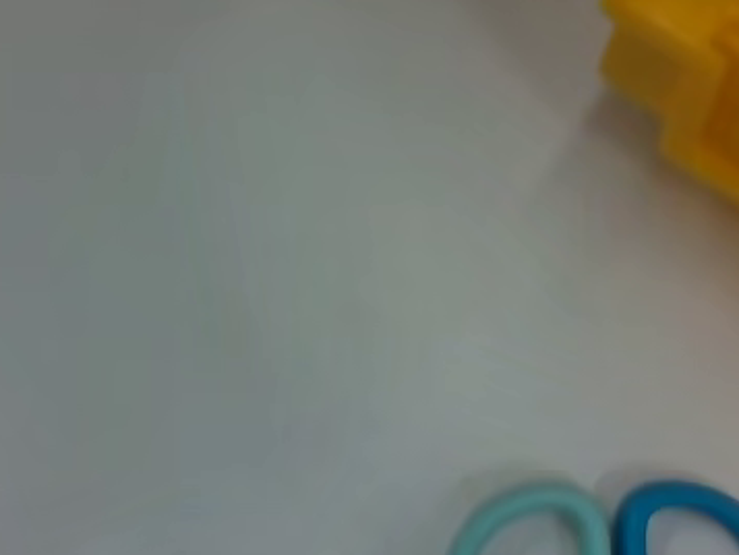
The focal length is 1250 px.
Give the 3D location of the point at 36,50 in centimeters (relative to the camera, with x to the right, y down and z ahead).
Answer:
(-5.8, -3.9, 21.7)

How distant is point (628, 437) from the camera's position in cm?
20.2

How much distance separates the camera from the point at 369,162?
212 mm

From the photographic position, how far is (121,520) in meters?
0.199

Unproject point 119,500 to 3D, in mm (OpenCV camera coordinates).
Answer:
(-40, 36, 200)

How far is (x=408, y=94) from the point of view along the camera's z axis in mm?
215

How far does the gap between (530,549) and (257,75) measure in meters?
0.091

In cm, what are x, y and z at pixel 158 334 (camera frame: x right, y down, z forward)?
(-3.5, 0.9, 20.6)

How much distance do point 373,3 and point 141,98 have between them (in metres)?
0.043

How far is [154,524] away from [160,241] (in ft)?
0.154

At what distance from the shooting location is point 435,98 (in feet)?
0.704

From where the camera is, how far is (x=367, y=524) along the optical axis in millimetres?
199

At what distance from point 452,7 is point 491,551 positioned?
0.092m

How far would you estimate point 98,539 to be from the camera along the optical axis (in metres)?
0.199

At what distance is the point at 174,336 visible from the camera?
0.206m

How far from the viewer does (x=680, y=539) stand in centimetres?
19.9
